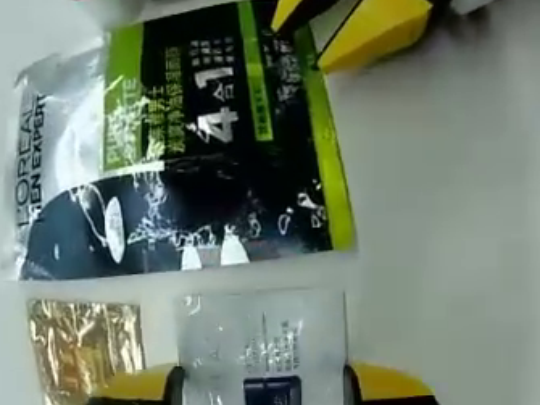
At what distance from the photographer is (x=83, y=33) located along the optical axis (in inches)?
5.71

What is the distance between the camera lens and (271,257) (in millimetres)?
126

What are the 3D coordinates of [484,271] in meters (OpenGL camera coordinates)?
(0.092, -0.029, -0.123)

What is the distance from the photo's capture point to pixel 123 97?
136 millimetres

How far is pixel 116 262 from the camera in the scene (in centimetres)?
12.7

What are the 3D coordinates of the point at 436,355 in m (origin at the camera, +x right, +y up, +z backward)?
(0.070, -0.063, -0.119)

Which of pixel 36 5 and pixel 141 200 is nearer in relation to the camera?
pixel 141 200

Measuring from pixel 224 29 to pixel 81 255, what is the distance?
4.62 inches

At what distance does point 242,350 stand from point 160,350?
4.2 centimetres

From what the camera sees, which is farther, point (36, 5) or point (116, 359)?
point (36, 5)

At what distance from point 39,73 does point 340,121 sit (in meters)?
0.156

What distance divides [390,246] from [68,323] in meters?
0.141

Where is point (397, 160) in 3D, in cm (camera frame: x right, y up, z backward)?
(5.1, 1.7, -13.0)

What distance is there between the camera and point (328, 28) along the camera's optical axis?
138 mm

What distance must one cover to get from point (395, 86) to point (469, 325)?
0.351ft

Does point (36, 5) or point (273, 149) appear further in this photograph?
point (36, 5)

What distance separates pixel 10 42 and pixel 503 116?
0.278 m

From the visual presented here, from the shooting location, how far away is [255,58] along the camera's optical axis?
0.447 ft

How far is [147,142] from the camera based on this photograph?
0.132 metres

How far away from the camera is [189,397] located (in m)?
0.103

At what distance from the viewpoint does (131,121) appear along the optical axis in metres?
0.134
